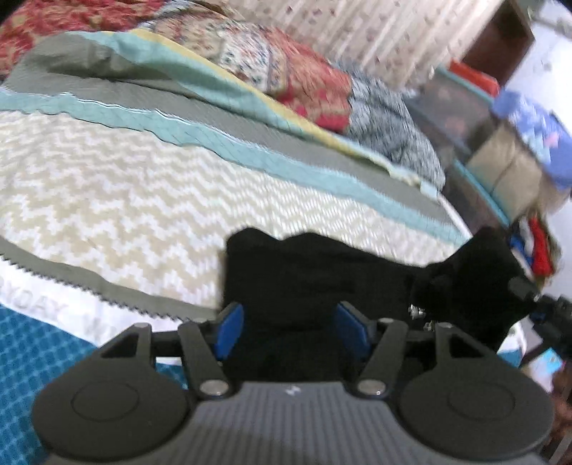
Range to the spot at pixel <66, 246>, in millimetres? I'd say 176 millimetres.
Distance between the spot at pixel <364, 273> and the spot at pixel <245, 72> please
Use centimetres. Around 51.9 centimetres.
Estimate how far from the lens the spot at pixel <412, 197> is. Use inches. 28.0 inches.
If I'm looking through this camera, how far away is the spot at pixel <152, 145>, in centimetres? Roughly 33.5 centimetres.
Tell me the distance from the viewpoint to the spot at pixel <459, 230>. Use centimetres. 73.8 centimetres from the camera.
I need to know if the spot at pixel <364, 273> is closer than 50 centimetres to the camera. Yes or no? Yes.
